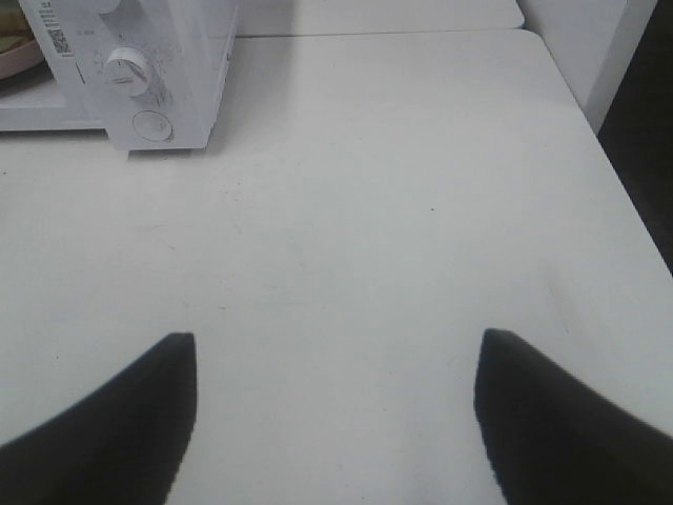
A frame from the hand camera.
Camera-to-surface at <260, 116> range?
58.3 centimetres
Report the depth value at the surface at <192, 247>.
46.2 centimetres
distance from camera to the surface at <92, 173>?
52.8 centimetres
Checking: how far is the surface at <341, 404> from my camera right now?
36.5 centimetres
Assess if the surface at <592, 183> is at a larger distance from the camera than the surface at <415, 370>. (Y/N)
Y
